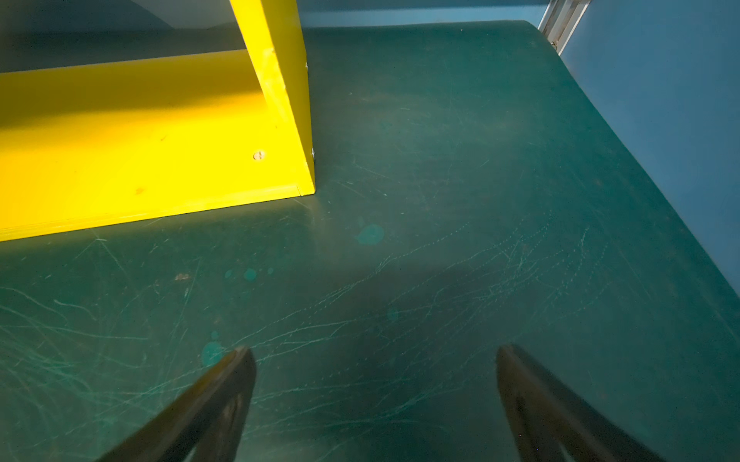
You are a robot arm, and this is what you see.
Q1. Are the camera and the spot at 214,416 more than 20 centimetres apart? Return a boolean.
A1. False

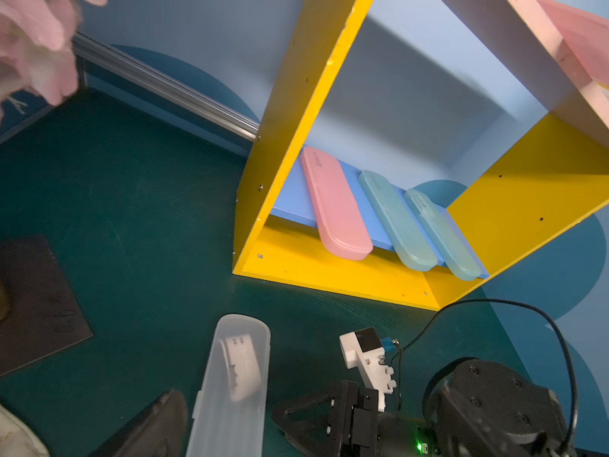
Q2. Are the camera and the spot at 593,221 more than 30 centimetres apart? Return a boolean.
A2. True

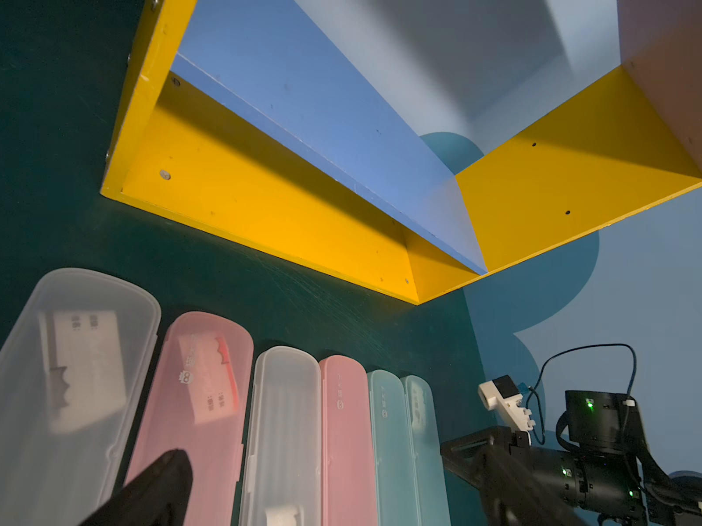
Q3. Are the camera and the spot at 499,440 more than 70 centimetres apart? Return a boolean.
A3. False

